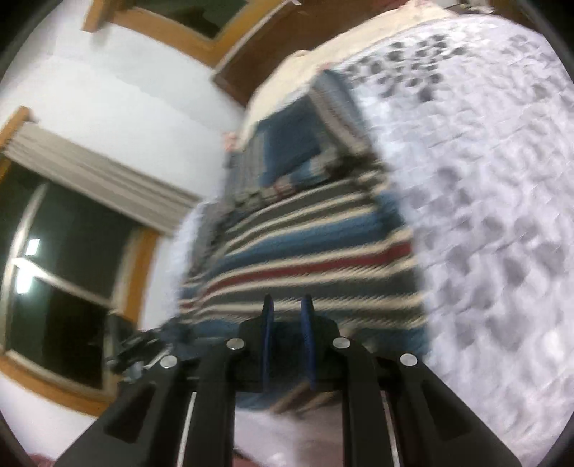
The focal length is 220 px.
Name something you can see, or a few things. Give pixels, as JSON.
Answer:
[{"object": "bed cover", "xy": [484, 216]}, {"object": "dark window", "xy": [54, 269]}]

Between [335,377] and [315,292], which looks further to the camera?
[315,292]

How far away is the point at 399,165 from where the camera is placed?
0.191 metres

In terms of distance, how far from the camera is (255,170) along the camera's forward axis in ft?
1.004

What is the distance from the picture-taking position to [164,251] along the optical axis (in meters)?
1.411

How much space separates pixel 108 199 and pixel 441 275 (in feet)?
5.302

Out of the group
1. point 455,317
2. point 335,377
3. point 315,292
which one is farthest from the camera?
point 315,292

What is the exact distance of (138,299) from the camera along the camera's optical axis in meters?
1.218

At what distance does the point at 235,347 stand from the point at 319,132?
237 millimetres

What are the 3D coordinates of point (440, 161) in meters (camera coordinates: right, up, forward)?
(0.138, 0.075, 0.154)

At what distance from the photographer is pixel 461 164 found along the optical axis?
0.439ft

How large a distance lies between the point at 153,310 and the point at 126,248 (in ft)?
1.535

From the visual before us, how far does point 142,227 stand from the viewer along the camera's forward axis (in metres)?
1.353

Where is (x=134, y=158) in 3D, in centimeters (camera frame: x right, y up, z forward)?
(-117.9, 66.8, 132.1)

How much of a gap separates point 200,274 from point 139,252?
1200 mm

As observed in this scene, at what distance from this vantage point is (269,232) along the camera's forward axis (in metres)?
0.256

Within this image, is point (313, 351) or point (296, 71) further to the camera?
point (296, 71)

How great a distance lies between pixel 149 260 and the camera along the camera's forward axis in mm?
1342
